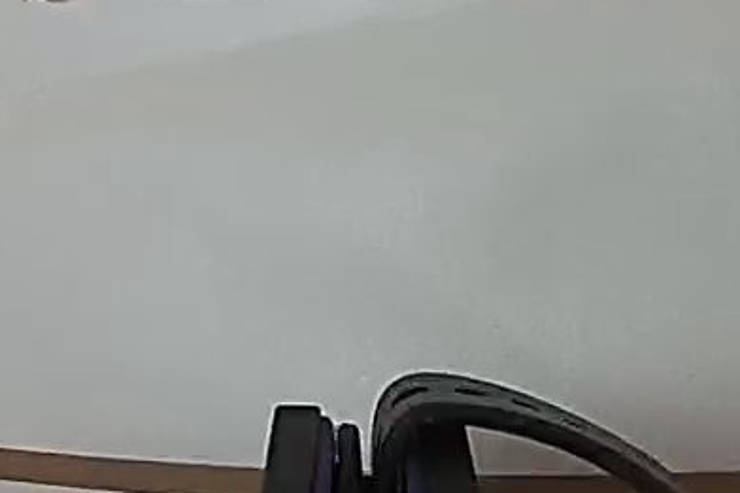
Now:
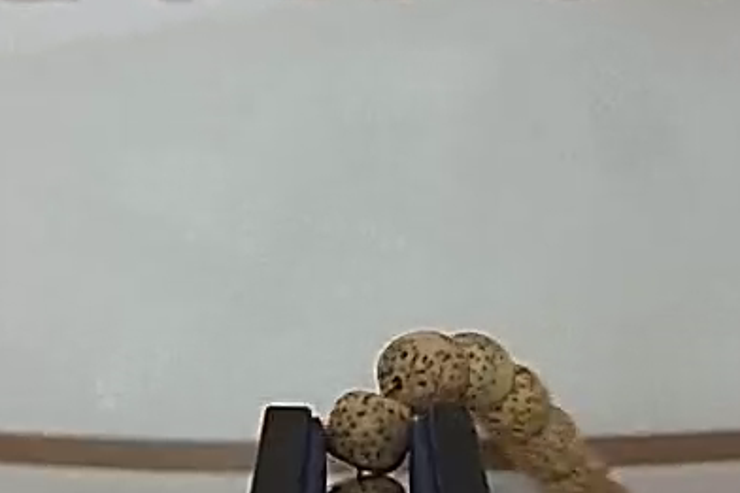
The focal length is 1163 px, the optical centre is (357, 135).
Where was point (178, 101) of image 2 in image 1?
[369, 103]
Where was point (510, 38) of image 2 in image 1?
[726, 33]
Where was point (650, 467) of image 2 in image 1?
out of view
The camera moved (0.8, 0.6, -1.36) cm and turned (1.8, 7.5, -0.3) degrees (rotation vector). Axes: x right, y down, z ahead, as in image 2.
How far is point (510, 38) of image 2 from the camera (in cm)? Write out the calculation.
Same point in image 1: (726, 33)
Lens distortion: too large to triangulate
Depth ≈ 18.4 cm
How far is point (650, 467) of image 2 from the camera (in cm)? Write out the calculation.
Same point in image 1: out of view, so can't triangulate
Depth ≈ 16.4 cm
